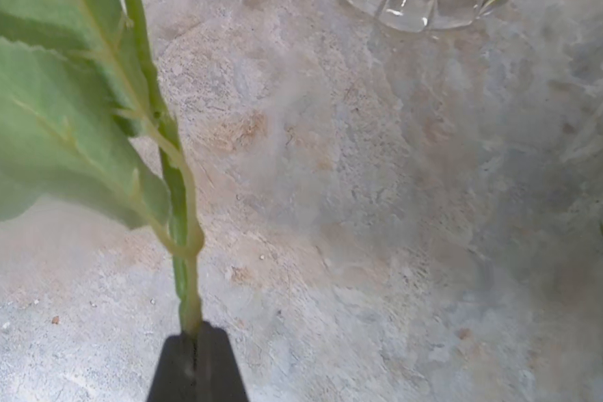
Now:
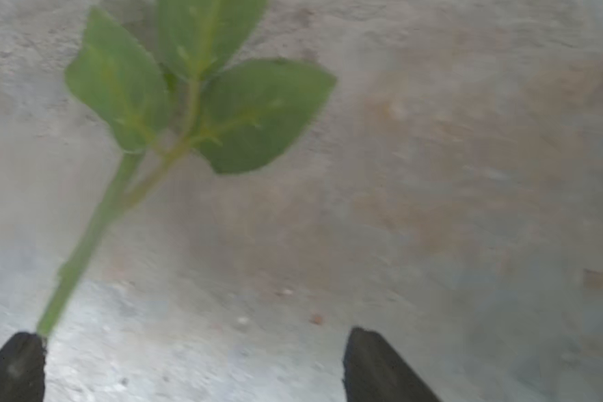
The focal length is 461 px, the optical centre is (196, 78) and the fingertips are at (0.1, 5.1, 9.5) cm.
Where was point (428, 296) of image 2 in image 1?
[129, 296]
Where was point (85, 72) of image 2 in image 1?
out of view
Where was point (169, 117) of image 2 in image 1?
out of view
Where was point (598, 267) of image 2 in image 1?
[241, 265]
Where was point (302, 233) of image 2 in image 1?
[46, 259]
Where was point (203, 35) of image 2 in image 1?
out of view
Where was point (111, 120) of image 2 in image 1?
out of view
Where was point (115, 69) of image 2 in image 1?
out of view
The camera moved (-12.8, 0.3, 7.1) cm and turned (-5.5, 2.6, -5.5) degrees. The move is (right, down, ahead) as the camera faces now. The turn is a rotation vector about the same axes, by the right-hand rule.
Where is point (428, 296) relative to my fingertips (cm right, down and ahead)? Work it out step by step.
Match in image 1: (129, 296)
Lens distortion: small
With the camera's turn undone = (129, 296) rotated by (5.5, -2.6, 5.5) degrees = (93, 238)
Disparity in x = 93 - 428 = -335 px
Pixels from centre = 93 - 196 = -103 px
Depth = (focal length * move right - pixels from centre * move ahead) / disparity = (461 * (-12.8) - (-103) * 7.1) / (-335) = (-5900.8 - (-731.3)) / (-335) = -5169.5 / (-335) = 15.4 cm
Right of the camera ≈ 7.8 cm
Down from the camera ≈ 6.8 cm
From the fingertips = (right, down, depth) - fingertips = (7.8, 6.8, 15.4) - (0.1, 5.1, 9.5) = (7.7, 1.7, 5.9) cm
Would closing now pinch that exact spot? no
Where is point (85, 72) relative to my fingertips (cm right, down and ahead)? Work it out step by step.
Match in image 1: out of view, so can't triangulate
Depth ≈ 15.9 cm
Right of the camera = (x - centre x) * depth / focal length = (85 - 196) * 15.9 / 461 = -3.8 cm
Down from the camera = (y - centre y) * depth / focal length = (72 - 78) * 15.9 / 461 = -0.2 cm
From the fingertips = (right, down, depth) - fingertips = (-3.8, -0.2, 15.9) - (0.1, 5.1, 9.5) = (-3.9, -5.3, 6.4) cm
Would closing now pinch that exact spot? no
